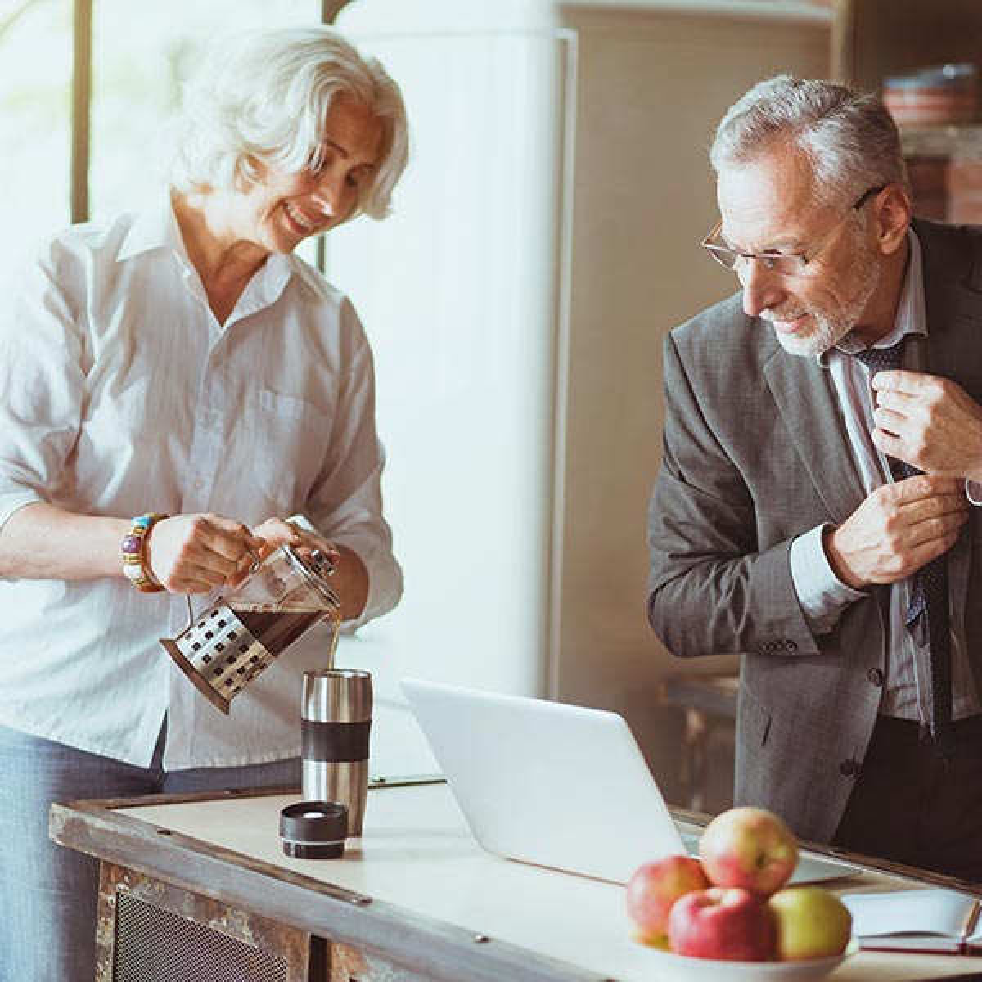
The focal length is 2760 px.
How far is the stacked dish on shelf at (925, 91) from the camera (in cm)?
457.6
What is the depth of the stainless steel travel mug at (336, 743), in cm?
278.7
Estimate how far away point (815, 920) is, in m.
2.288
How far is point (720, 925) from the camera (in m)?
2.277
